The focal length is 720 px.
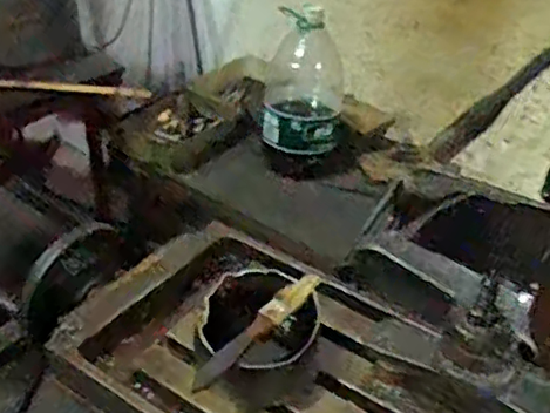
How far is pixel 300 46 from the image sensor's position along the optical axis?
1.566 m

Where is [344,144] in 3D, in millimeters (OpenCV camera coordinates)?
(156, -139, 1633)

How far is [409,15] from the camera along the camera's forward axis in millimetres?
1856

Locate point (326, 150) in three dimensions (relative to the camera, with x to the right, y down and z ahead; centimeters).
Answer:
(11.6, -12.5, 162.4)

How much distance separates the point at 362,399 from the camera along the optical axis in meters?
0.605

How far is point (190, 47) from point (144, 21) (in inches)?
6.54

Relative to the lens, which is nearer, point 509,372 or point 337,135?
point 509,372

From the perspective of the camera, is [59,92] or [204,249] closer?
[204,249]

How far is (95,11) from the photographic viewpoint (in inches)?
84.48

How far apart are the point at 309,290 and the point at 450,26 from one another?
4.520 feet

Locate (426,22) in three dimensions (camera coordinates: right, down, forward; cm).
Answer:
(38.1, -46.2, 184.1)

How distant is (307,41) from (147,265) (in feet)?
3.117

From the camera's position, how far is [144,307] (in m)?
0.700

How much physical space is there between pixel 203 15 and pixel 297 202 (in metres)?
0.873

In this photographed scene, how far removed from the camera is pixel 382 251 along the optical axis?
29.55 inches

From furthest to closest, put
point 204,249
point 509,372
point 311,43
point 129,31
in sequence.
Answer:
point 129,31
point 311,43
point 204,249
point 509,372

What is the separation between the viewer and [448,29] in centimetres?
182.5

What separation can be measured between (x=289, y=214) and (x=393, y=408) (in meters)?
1.122

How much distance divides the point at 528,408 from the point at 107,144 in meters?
1.404

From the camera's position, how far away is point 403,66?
6.157ft

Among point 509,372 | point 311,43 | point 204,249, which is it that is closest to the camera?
point 509,372

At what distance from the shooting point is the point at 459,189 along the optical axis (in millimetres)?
818
